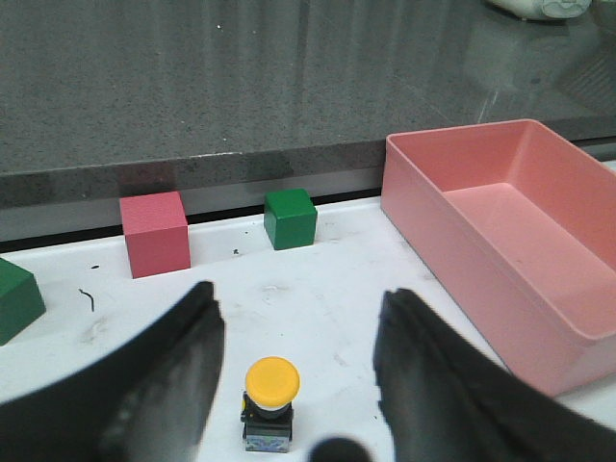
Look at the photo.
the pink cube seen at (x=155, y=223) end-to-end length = 8 cm
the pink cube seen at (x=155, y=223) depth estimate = 47 cm
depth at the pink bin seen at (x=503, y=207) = 65 cm
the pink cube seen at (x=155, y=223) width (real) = 6 cm
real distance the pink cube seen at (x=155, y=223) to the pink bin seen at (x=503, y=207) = 46 cm
